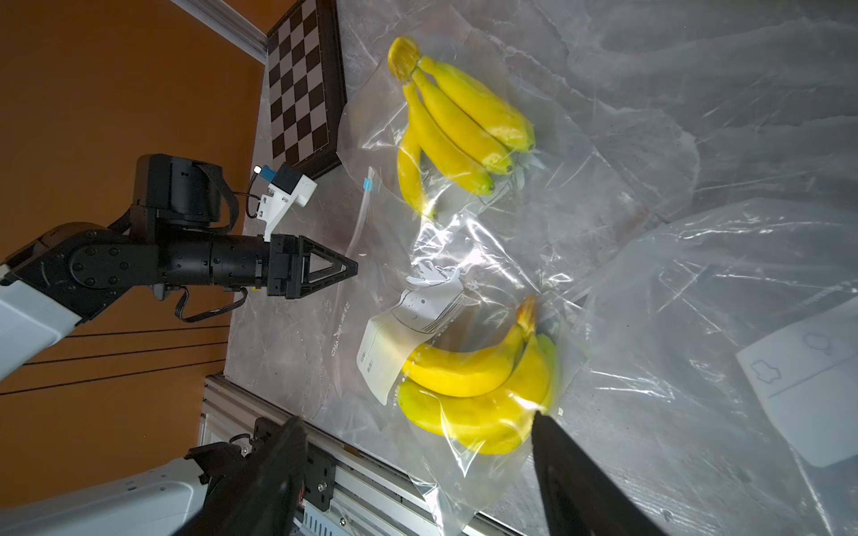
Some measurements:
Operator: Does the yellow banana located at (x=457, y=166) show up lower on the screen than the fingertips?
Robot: No.
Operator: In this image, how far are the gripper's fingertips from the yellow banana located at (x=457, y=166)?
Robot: 30.4 cm.
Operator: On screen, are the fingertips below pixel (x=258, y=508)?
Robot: No.
